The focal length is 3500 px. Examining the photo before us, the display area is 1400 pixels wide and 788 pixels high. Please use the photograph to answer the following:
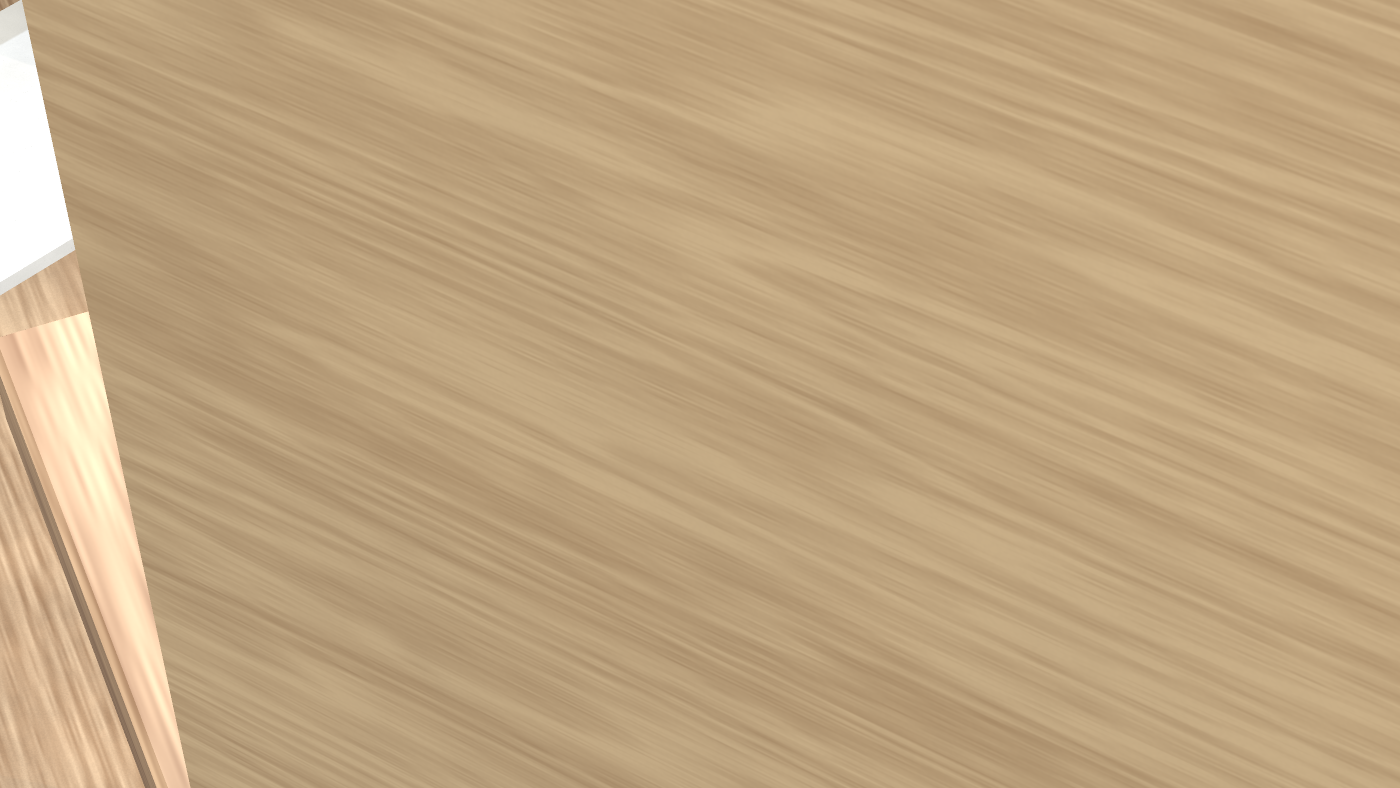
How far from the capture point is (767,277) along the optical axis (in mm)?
485

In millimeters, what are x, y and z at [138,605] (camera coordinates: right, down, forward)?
(-122, 46, 761)

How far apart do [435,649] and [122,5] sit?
0.129m

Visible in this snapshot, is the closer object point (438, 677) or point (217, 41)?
point (217, 41)

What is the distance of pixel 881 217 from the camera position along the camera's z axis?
1.522 ft

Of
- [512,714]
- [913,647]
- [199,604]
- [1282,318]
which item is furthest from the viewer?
[199,604]

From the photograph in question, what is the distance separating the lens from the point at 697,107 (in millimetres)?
471

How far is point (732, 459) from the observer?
0.516 m

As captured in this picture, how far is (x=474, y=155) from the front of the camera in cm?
50.6

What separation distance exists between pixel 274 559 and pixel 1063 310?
20.2 cm

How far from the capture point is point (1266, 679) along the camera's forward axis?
18.80 inches

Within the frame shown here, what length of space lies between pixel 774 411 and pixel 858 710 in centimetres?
5.9

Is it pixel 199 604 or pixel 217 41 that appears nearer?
pixel 217 41

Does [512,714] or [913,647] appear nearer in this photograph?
[913,647]

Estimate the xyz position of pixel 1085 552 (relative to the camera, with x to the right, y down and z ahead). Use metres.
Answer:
(0.053, 0.022, 0.483)

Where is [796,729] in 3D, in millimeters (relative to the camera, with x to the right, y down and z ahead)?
(15, 53, 551)

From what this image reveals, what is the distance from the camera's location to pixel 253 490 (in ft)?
1.969

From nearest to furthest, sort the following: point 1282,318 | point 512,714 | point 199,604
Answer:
point 1282,318 < point 512,714 < point 199,604

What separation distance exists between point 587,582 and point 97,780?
1035mm

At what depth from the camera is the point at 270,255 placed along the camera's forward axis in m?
0.552

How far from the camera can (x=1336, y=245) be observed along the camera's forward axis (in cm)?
42.0

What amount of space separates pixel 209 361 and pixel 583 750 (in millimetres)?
91

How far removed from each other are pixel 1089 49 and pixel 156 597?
0.908 ft
